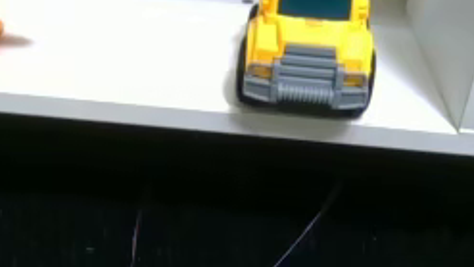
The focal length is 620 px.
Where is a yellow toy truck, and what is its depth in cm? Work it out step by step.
Location: (308, 58)
Opposite edges: (249, 14), (369, 27)
Size in pixels = √((369 - 249)² + (27 - 14)²) = 121 px
Real size ≈ 5.5 cm
Depth = focal length · real size / size in pixels = 620 · 5.5 / 121 = 28.2 cm
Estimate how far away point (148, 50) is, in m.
0.344
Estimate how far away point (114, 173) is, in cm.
41.3
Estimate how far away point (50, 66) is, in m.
0.321
